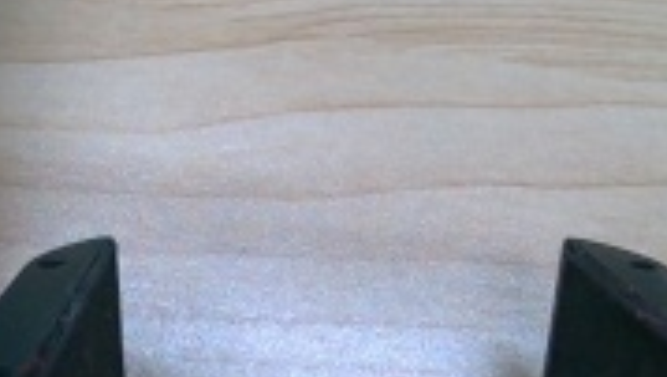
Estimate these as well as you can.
- Is the spot at [378, 289] or is the spot at [195, 61] the farther one from the camera? Answer in a sentence.
- From the camera's viewpoint, the farther of the spot at [378, 289] and the spot at [195, 61] is the spot at [195, 61].
- closer to camera: the spot at [504, 61] or the spot at [102, 207]? Answer in a sentence.
- Between the spot at [504, 61] and the spot at [102, 207], the one closer to the camera is the spot at [102, 207].
- The spot at [344, 169] and the spot at [68, 95]: distance, in inches? Answer in a sentence.
- The segment joining the spot at [344, 169] and the spot at [68, 95] has a length of 2 inches.
- From where this photo was taken, how far away is the spot at [393, 1], in inches? Answer in a sentence.
- Relative to the camera, the spot at [393, 1] sits at a depth of 6 inches.
- How far does the camera sit from the spot at [344, 169], in inches? Answer in a sentence.
- Along the camera's viewing axis, the spot at [344, 169] is 5 inches out.
- Determine whether the spot at [68, 95] is located at a distance greater than 9 inches from the camera. (Y/N)
- N.
